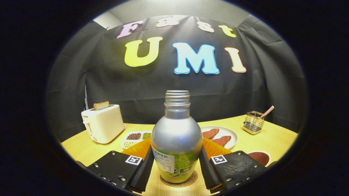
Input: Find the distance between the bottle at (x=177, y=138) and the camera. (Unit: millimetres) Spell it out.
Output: Eighty-three millimetres
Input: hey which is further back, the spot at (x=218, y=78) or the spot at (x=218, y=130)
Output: The spot at (x=218, y=78)
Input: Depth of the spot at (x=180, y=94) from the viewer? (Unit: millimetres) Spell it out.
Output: Ninety-four millimetres
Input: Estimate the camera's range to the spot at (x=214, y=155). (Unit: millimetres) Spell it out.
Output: Seventy-six millimetres
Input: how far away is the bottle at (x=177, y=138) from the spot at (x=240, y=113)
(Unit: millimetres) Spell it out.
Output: Seven hundred thirty-eight millimetres
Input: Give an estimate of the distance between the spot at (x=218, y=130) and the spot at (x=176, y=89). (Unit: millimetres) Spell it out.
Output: Three hundred fifty-one millimetres
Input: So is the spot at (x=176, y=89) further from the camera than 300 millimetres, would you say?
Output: Yep
